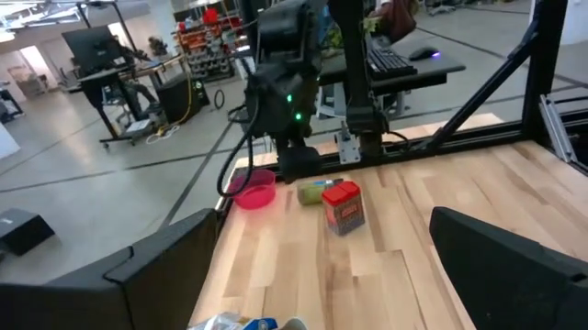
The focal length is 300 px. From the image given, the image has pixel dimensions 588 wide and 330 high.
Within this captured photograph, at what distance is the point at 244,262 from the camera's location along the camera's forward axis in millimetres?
556

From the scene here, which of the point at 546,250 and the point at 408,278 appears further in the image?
the point at 408,278

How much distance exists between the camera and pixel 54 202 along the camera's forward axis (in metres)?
2.956

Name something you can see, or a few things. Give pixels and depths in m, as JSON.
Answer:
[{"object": "box", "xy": [344, 206], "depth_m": 0.533}]

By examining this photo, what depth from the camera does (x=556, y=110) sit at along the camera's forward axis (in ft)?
2.012

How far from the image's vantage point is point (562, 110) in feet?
2.370

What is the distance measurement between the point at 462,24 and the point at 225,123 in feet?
14.978

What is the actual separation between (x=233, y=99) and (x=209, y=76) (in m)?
0.944

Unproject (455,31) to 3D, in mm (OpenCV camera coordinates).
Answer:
(2654, -2285, 4935)

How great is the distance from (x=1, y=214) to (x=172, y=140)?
1.721 meters

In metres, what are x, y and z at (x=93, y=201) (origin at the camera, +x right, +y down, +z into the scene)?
(-1.927, 0.317, 2.796)

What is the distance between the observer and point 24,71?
492.5cm

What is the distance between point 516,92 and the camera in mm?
2668

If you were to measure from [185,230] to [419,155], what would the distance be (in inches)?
28.00

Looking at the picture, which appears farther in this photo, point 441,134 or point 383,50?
point 383,50

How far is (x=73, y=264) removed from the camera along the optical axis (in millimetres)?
2042

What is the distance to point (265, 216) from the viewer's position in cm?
66.2

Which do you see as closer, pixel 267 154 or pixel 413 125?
pixel 267 154
